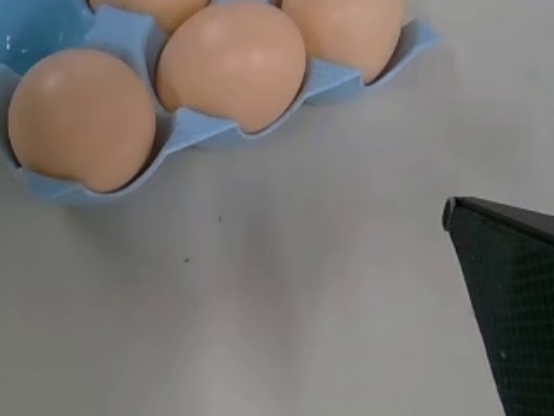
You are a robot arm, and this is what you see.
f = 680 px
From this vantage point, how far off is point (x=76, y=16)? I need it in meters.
0.215m
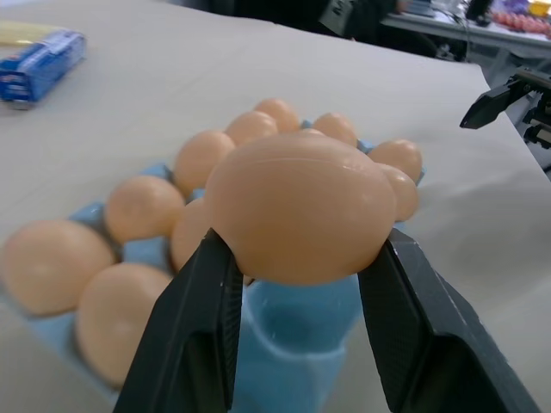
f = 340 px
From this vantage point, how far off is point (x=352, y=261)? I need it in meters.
0.077m
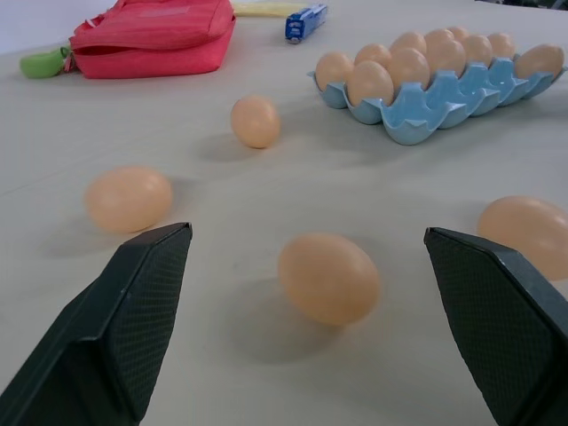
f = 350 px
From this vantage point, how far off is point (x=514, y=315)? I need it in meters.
0.065m
